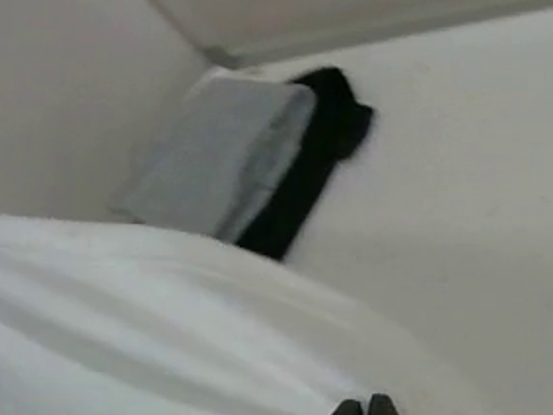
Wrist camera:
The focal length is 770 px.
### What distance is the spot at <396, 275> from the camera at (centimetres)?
62.0 centimeters

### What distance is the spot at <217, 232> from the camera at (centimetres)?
72.4 centimeters

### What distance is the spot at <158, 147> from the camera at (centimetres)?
82.8 centimeters

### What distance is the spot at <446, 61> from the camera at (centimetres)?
72.3 centimeters

